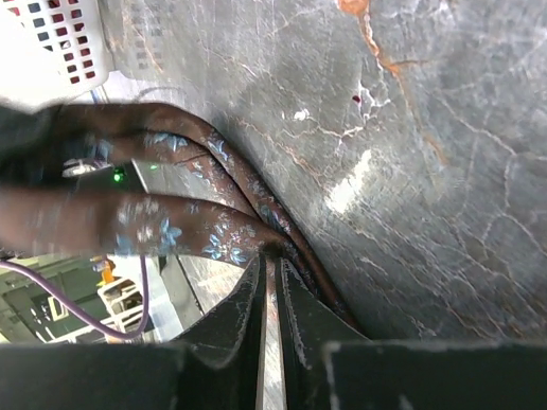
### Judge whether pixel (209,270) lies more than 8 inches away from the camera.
yes

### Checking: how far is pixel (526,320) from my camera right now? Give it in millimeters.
72 millimeters

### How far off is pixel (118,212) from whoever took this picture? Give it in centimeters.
14.4 centimeters

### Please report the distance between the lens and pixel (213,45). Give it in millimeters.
158 millimeters

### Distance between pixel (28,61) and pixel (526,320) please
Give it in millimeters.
361 millimeters

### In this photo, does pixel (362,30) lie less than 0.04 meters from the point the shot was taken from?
no

